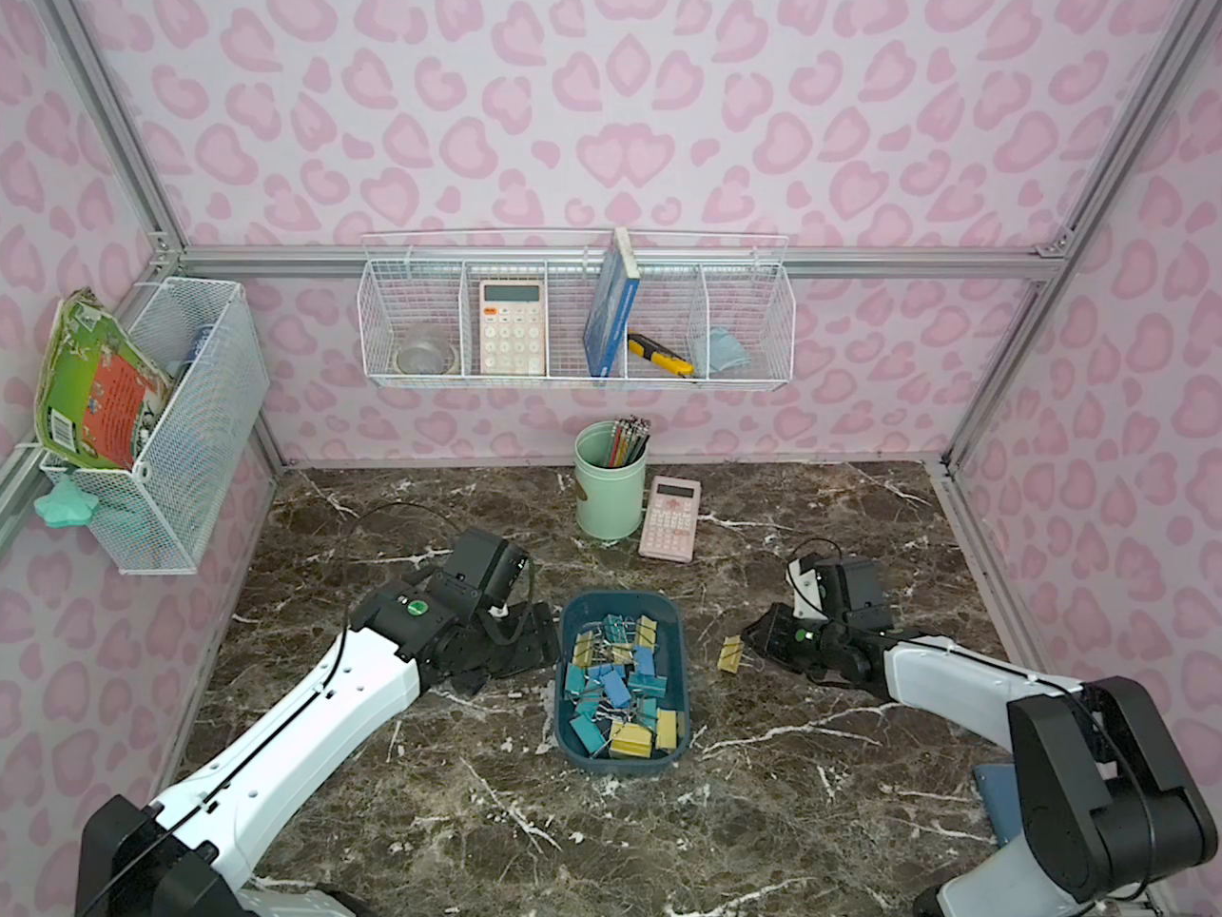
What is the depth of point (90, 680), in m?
0.829
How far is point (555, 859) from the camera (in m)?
0.828
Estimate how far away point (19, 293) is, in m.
0.721
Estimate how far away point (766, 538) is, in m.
1.125
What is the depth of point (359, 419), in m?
1.206
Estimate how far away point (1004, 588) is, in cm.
111.8
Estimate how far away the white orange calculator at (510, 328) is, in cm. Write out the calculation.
Edges: (510, 279), (510, 376)
Actual size ~ 12.7 cm
Apparent size = 376 - 279 = 97 px
Focal length ~ 710 px
Distance = focal length * actual size / apparent size = 710 * 12.7 / 97 = 93.0 cm
